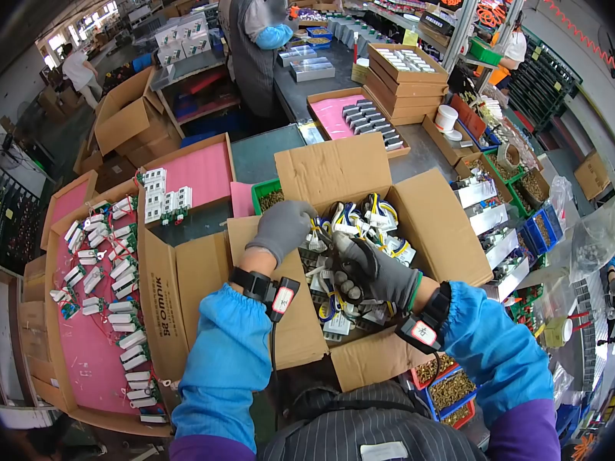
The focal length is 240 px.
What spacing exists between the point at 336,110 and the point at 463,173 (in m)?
0.600

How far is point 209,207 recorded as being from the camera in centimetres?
76.1

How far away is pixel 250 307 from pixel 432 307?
0.246 m

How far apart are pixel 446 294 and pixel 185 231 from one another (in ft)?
2.556

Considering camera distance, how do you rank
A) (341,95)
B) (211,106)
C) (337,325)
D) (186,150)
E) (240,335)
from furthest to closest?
1. (211,106)
2. (341,95)
3. (186,150)
4. (337,325)
5. (240,335)

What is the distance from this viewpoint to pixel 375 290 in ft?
1.104

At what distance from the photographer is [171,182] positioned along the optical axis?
80.5 cm

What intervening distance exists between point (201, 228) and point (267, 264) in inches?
21.11

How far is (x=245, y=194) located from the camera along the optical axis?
0.767 m

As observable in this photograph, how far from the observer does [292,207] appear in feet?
1.227

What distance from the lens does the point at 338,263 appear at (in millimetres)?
399

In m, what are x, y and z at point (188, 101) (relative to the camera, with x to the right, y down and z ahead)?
(-0.976, -1.056, 1.538)

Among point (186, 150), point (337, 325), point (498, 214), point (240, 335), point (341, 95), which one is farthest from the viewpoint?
point (341, 95)

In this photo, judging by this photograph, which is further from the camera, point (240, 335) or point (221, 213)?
point (221, 213)

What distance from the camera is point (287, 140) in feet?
2.913

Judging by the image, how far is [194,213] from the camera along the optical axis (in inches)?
29.98

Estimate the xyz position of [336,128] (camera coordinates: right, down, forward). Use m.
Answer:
(0.118, -0.416, 0.895)

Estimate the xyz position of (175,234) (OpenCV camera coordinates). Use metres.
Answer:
(-0.466, 0.014, 0.738)

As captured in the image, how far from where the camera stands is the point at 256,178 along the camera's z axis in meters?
0.807

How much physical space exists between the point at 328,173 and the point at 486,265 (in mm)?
378

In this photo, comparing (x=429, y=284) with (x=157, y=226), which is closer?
(x=429, y=284)

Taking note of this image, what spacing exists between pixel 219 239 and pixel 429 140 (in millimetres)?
955

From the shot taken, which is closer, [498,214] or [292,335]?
[292,335]
